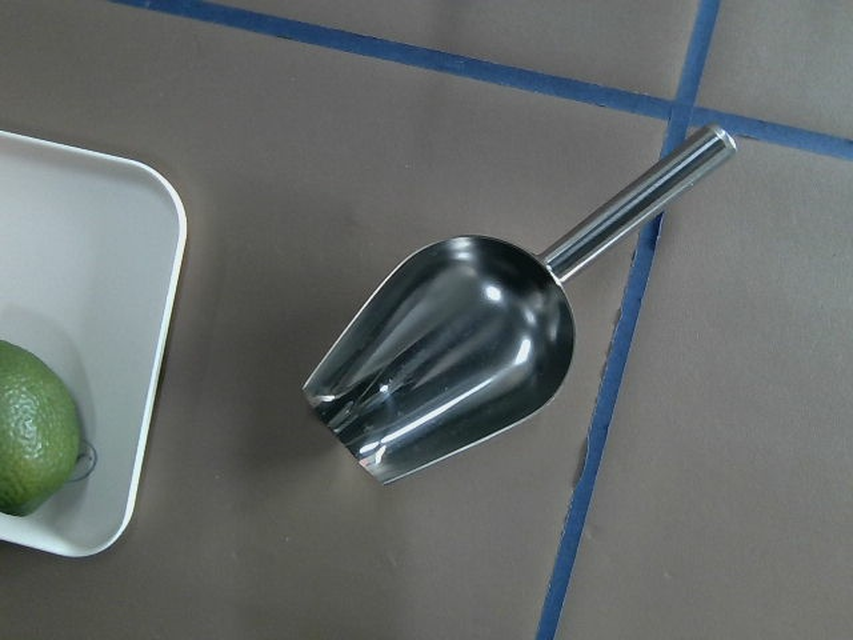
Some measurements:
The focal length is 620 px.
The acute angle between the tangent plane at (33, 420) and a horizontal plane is 61 degrees.
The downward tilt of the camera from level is 84 degrees.
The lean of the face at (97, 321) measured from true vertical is 90 degrees.
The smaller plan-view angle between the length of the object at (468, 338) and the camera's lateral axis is 39 degrees.
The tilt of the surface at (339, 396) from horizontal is 13 degrees.
